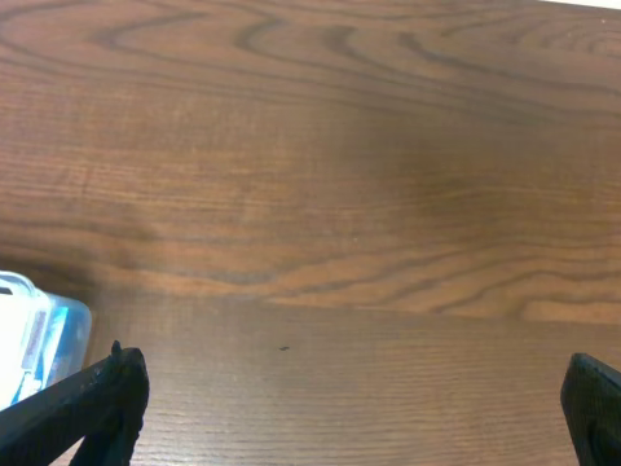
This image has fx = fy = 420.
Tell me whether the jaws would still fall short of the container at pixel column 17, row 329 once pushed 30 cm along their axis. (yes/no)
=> No
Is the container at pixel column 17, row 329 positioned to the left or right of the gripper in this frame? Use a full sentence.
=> Horizontally, the container at pixel column 17, row 329 is offset from the gripper to the left.
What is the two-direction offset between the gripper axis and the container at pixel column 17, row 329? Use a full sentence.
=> Aligning the claw with the container at pixel column 17, row 329 in the tool frame takes 22.8 cm to the left and 10.5 cm down.
